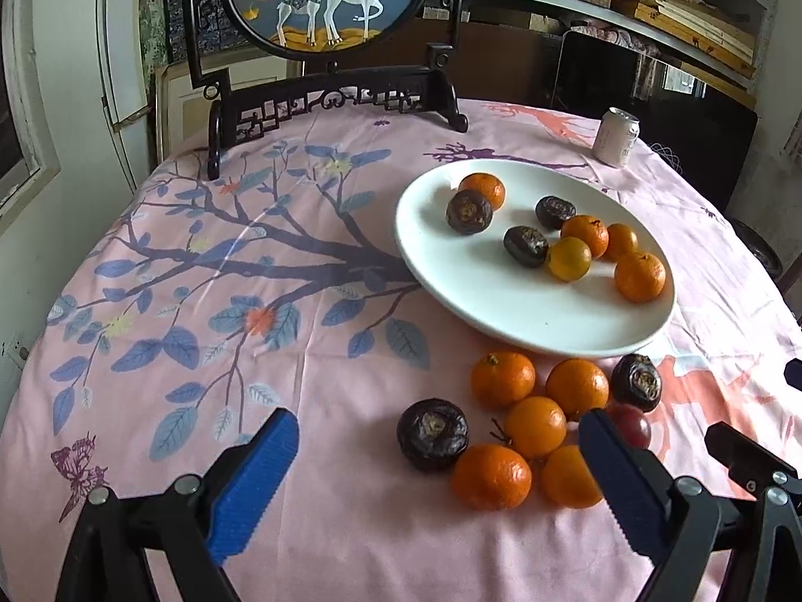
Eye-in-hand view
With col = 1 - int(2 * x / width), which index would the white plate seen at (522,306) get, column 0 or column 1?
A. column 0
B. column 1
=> A
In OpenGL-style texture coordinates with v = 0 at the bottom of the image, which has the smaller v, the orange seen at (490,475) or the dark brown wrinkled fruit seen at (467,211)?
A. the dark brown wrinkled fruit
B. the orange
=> B
